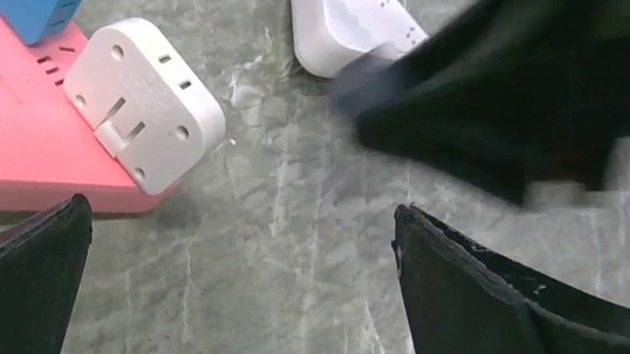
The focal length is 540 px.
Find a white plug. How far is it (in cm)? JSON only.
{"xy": [151, 113], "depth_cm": 21.2}
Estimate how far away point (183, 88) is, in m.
0.208
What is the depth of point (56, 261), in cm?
12.7
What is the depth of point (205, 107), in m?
0.207
